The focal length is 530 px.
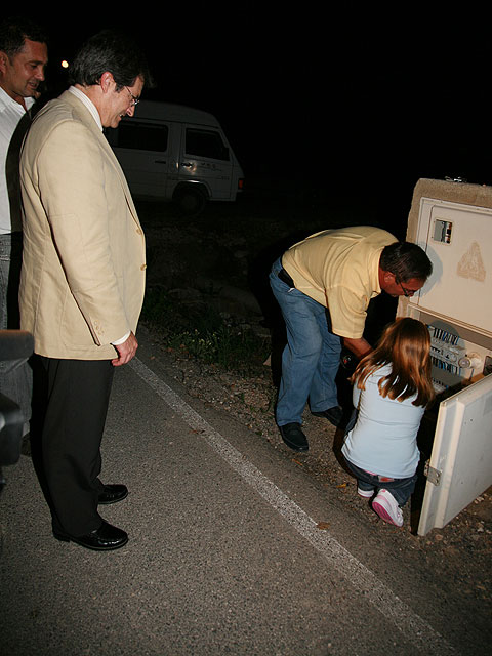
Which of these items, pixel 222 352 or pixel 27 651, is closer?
pixel 27 651

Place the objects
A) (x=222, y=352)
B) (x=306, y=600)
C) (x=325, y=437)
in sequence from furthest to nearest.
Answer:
(x=222, y=352) → (x=325, y=437) → (x=306, y=600)

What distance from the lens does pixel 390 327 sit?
10.2 ft

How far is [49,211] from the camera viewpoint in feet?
6.94

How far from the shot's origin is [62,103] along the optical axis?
2.23m

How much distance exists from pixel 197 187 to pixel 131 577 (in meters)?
11.4

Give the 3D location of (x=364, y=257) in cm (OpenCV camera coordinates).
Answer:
(74, -44, 329)

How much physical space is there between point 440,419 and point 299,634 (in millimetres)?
1200

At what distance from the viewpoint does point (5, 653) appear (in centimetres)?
226

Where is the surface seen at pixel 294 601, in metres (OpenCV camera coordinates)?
(0.24, 1.33, 2.57)

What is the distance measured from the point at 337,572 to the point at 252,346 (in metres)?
3.07

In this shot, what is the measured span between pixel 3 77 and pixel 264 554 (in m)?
3.18

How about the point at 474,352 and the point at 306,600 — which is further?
the point at 474,352

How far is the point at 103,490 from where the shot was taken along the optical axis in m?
3.18

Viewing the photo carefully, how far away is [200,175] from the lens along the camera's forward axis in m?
13.0

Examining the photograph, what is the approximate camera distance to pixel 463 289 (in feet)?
11.4

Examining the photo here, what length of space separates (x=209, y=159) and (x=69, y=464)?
1148 centimetres

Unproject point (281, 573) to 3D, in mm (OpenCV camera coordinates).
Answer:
(183, 1272, 2725)

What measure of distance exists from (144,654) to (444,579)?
1.56 meters

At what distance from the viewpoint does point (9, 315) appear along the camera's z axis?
136 inches

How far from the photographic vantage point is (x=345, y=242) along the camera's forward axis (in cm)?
347

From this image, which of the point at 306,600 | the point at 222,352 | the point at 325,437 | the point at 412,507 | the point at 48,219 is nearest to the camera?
the point at 48,219

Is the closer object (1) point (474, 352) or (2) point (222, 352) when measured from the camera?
(1) point (474, 352)
